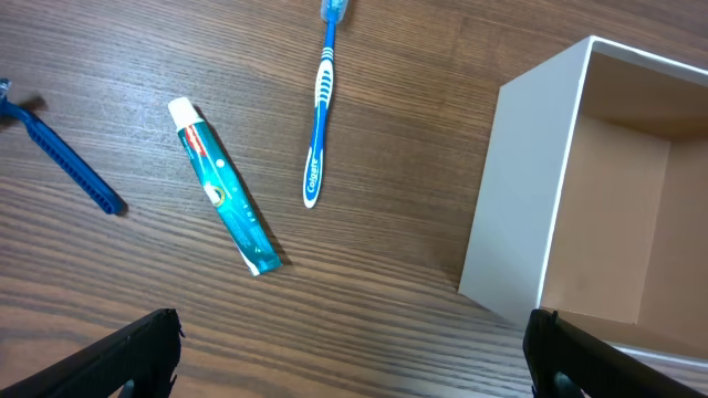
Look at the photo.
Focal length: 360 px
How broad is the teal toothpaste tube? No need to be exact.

About 25 mm across.

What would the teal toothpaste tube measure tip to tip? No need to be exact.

I make the teal toothpaste tube about 144 mm.

